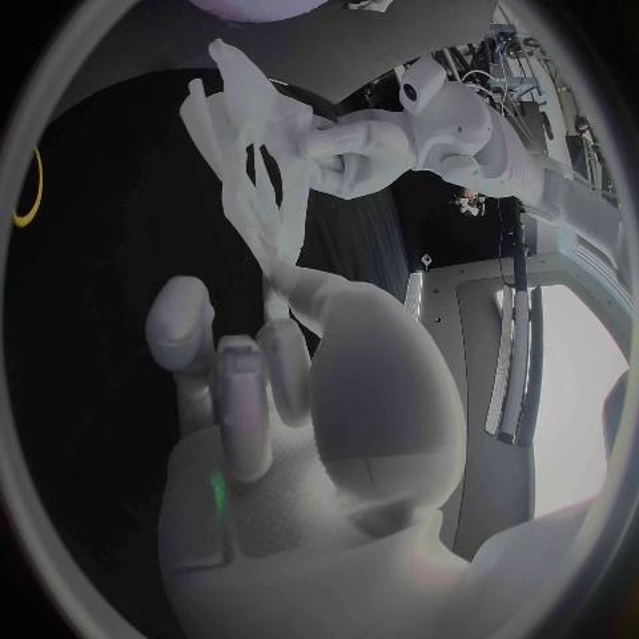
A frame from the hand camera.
Not the pixel distance, the real one: how far is point x=434, y=308 from point x=189, y=180? (in feet) Leave out the unit.
7.8
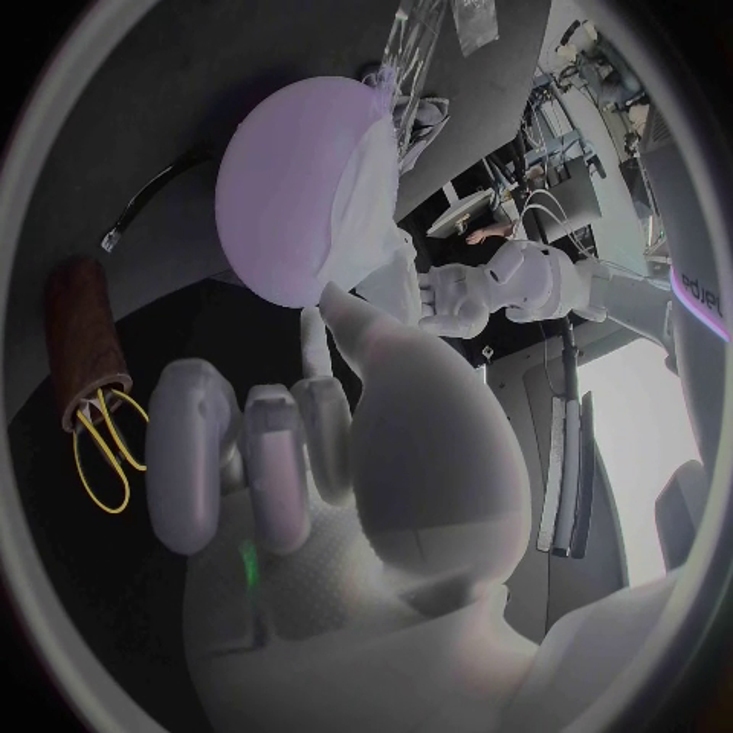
Not the pixel distance, the real one: how far is point x=264, y=161 from point x=232, y=200? (in feet) Leave out the unit.
0.1
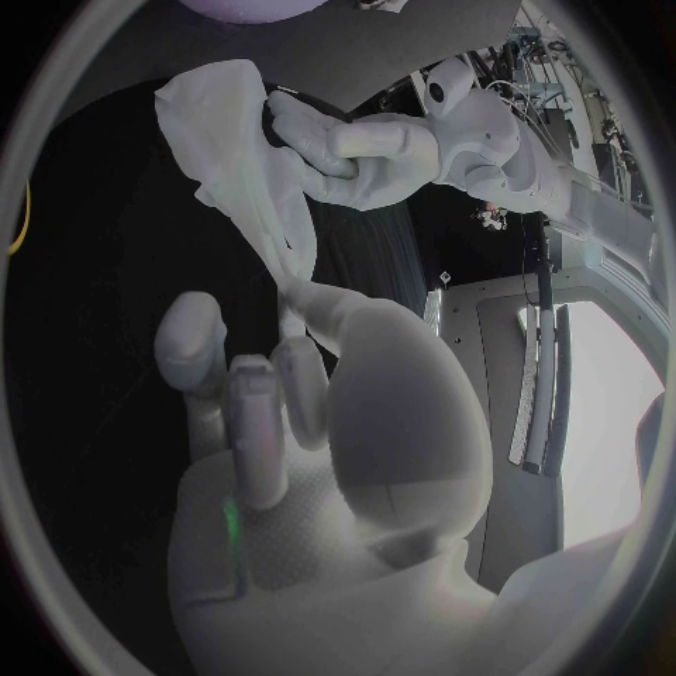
Not the pixel distance, the real one: how far is point x=471, y=364 from point x=490, y=341? (in feet) Leave out the unit.
1.2
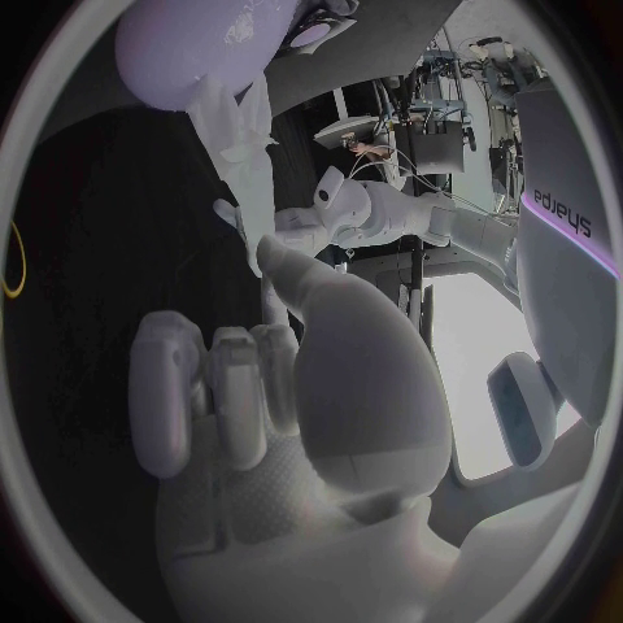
Not the pixel distance, the real one: how far is point x=192, y=258 from point x=158, y=284? (in feet) Leave out the unit.
0.6
